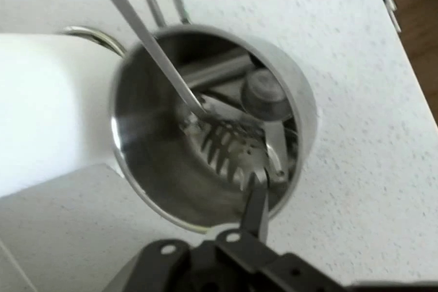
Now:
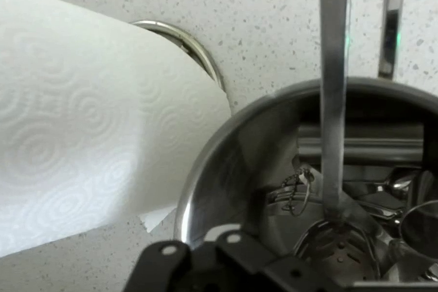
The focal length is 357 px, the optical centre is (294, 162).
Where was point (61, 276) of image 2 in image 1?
[76, 228]
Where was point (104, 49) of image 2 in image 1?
[32, 55]
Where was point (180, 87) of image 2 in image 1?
[92, 67]
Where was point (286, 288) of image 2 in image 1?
on the gripper
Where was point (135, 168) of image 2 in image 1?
[78, 122]
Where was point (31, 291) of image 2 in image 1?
[61, 246]
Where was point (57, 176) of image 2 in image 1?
[29, 131]
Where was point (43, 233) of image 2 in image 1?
[36, 169]
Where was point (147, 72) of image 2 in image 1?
[65, 62]
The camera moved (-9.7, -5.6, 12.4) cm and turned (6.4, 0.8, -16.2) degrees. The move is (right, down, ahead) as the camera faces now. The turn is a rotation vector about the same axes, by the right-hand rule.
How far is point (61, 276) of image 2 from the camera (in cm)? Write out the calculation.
Match in image 1: (76, 228)
Lens distortion: small
Corrected for the turn = (76, 228) rotated by (-6.4, -0.8, 16.2) degrees = (50, 204)
Parallax in y = 204 - 276 = -72 px
Pixels from centre = 204 - 162 = 42 px
Depth = (focal length * move down - pixels from centre * move ahead) / parallax = (357 * (-5.6) - 42 * 12.4) / (-72) = (-1999.2 - 520.8) / (-72) = -2520 / (-72) = 35.0 cm
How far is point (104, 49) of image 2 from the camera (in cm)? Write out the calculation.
Match in image 1: (32, 55)
Lens distortion: small
Corrected for the turn = (32, 55) rotated by (-6.4, -0.8, 16.2) degrees = (68, 29)
Parallax in x = 68 - 104 = -36 px
Pixels from centre = 68 - 294 = -226 px
Depth = (focal length * move right - pixels from centre * move ahead) / parallax = (357 * (-9.7) - (-226) * 12.4) / (-36) = (-3462.9 - (-2802.4)) / (-36) = -660.5 / (-36) = 18.3 cm
